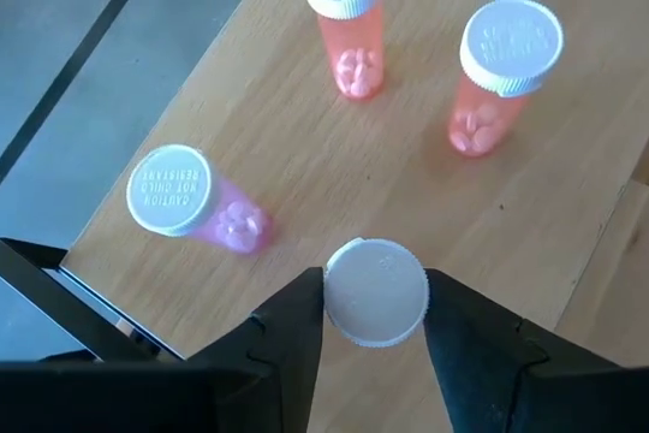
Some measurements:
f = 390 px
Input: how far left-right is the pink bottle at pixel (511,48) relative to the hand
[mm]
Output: 36 mm to the right.
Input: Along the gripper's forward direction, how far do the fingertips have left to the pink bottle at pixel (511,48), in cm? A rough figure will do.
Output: 2 cm.
